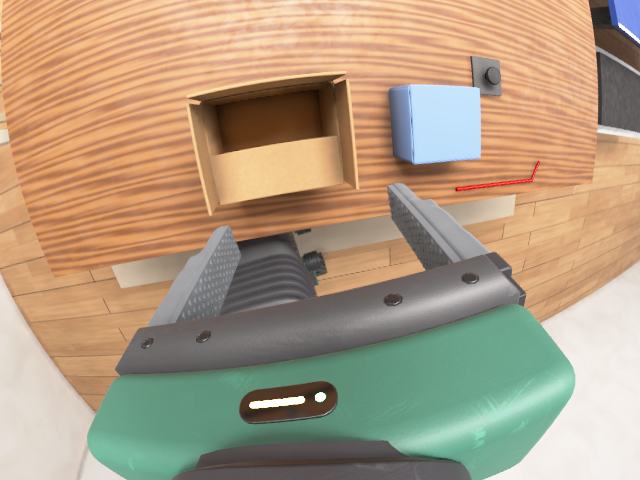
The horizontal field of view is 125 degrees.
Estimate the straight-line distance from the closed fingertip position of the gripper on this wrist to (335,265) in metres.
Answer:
1.466

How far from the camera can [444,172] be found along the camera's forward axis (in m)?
0.676

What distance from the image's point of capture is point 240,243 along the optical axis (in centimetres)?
86.9

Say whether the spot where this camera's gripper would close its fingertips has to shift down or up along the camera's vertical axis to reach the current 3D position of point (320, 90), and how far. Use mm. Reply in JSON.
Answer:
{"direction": "up", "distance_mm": 280}

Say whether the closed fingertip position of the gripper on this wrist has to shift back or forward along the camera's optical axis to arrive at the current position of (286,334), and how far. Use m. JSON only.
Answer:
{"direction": "back", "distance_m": 0.119}

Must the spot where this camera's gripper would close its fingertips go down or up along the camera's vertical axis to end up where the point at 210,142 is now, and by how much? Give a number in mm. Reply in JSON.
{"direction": "up", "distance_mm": 149}

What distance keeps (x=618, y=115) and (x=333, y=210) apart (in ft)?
6.584

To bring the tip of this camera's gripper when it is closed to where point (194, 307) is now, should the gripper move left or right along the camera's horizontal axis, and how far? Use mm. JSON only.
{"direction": "left", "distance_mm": 48}

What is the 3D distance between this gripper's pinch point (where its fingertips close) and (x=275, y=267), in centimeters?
62.5

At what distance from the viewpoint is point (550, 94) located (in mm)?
629

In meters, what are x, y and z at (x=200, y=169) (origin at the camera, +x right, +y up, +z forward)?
(-0.165, 0.098, 0.375)

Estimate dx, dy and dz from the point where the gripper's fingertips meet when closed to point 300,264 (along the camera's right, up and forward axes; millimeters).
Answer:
(-51, -83, 669)

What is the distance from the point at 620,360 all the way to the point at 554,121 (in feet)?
9.447

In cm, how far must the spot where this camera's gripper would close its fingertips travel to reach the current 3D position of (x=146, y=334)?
12.5

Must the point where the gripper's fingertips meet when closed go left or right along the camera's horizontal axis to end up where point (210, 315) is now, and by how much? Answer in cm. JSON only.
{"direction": "left", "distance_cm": 4.6}

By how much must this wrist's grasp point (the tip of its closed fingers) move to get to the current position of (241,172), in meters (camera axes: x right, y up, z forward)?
(-0.123, 0.099, 0.276)

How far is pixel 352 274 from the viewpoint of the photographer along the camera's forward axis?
1686 millimetres

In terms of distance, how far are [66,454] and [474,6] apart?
11.445 feet

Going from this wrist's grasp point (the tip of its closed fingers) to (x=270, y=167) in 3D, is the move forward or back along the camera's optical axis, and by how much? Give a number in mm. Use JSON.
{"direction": "forward", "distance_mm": 282}

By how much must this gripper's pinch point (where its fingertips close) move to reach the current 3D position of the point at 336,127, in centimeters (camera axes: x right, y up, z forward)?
(3.3, 17.4, 27.5)
